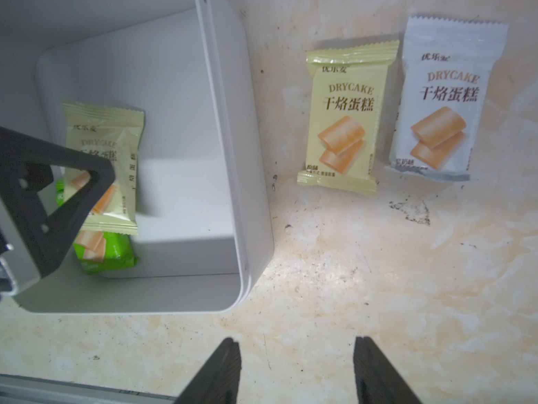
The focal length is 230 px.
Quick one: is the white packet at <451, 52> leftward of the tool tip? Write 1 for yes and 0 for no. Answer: 0
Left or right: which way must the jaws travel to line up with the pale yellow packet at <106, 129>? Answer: Horizontally, the pale yellow packet at <106, 129> is offset from the gripper to the left.
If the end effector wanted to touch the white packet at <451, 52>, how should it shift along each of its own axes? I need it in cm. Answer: In the end effector's own frame, reaching the white packet at <451, 52> takes a move of 8.6cm to the right, 10.2cm up and 9.4cm forward.
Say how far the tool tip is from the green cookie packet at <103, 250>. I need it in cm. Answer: The gap from the gripper tips to the green cookie packet at <103, 250> is around 18.4cm.
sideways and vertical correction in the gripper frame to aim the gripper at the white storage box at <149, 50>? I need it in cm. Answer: The in-plane displacement from the gripper axis to the white storage box at <149, 50> amounts to 10.9cm to the left and 10.6cm up.
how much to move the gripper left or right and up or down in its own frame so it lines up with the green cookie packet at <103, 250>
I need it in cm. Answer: The sideways and vertical offset from the gripper's axis to the green cookie packet at <103, 250> is 15.9cm to the left and 2.6cm down.
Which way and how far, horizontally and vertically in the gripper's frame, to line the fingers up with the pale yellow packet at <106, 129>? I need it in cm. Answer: The in-plane displacement from the gripper axis to the pale yellow packet at <106, 129> amounts to 14.7cm to the left and 5.7cm up.
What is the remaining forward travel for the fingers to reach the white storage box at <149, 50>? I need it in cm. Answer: Along the tool axis, the white storage box at <149, 50> sits beyond the tool tip by 13.4cm.
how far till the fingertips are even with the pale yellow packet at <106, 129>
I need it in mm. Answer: In the pointing direction, the distance still to close between the jaws and the pale yellow packet at <106, 129> is 118mm.
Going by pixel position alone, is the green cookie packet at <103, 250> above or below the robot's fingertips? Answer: In the photo, the green cookie packet at <103, 250> is above the robot's fingertips.
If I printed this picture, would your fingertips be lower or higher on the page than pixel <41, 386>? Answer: In the picture, the fingertips appear higher than pixel <41, 386>.
